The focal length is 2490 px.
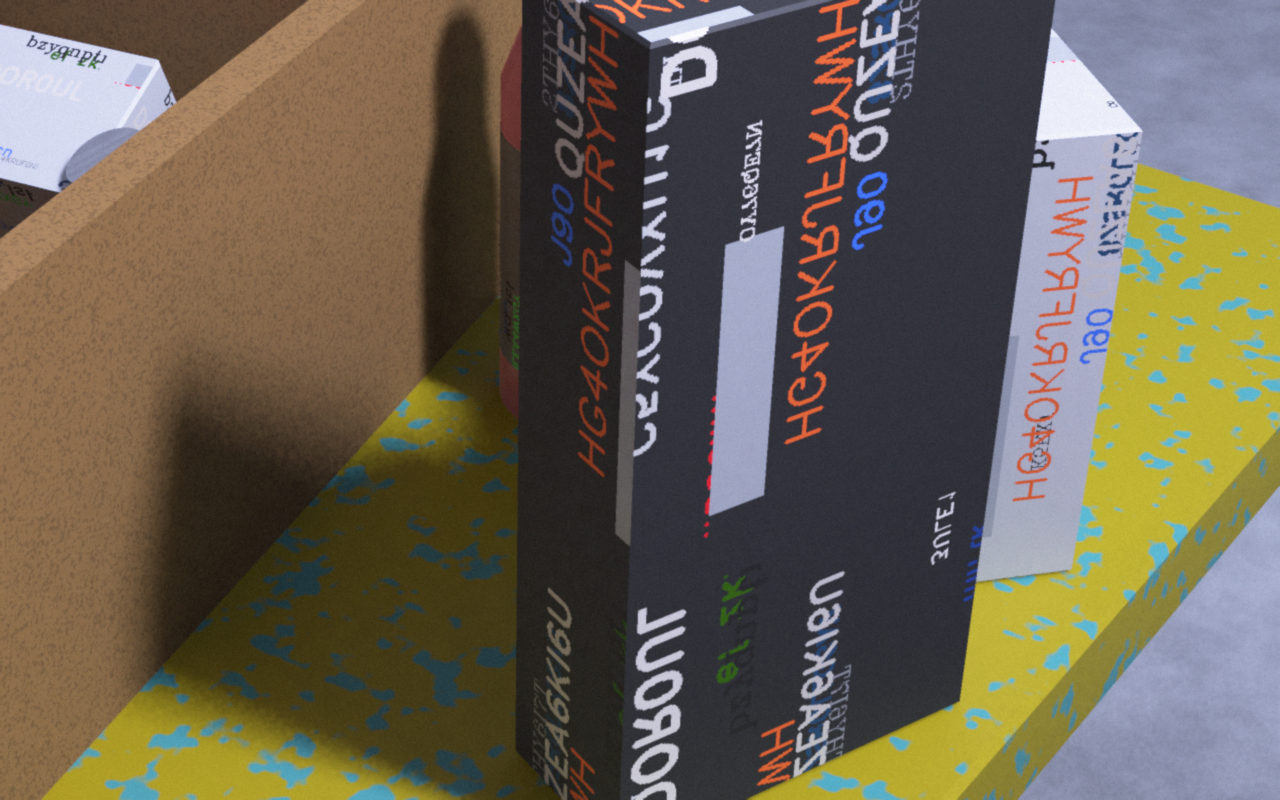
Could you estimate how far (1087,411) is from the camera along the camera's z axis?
0.577 meters

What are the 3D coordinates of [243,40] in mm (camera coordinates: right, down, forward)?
(-111, -101, 697)

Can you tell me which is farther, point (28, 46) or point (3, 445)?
point (28, 46)

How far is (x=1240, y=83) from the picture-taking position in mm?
2288

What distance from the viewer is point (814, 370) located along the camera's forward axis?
0.477 m

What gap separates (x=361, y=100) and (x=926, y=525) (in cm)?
17.3

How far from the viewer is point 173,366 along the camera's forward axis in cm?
53.4

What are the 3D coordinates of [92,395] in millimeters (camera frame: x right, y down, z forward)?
(-111, -1, 505)

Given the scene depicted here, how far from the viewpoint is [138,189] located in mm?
502

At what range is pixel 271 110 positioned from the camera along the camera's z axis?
0.548 m

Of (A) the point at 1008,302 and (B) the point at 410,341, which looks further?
(B) the point at 410,341

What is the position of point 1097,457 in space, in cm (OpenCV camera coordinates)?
(11.8, 1.5, 64.5)

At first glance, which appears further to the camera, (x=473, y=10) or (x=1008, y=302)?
(x=473, y=10)

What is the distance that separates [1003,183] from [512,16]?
0.217 metres

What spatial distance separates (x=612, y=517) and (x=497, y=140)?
0.224 meters

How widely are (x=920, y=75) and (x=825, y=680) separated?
0.139 metres

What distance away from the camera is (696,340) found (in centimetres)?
45.4

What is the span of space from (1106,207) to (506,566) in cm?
16.5

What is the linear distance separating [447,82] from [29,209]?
4.28 inches

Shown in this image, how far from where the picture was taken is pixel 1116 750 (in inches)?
59.40

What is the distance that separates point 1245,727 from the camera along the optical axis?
153.1cm
